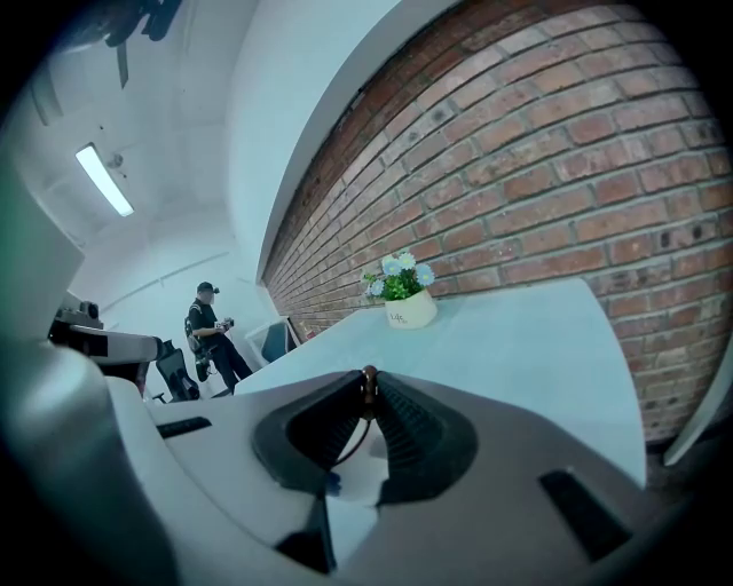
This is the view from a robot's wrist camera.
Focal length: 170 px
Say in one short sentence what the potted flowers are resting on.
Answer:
The potted flowers are on a white table.
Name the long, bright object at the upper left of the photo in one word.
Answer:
Light
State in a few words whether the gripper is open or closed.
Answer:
The gripper is closed.
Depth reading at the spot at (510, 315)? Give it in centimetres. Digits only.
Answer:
25.8
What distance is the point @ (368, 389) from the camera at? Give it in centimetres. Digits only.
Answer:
9.9
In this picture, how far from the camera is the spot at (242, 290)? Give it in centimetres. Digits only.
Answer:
251.0
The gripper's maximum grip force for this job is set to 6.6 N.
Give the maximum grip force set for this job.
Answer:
6.6 N
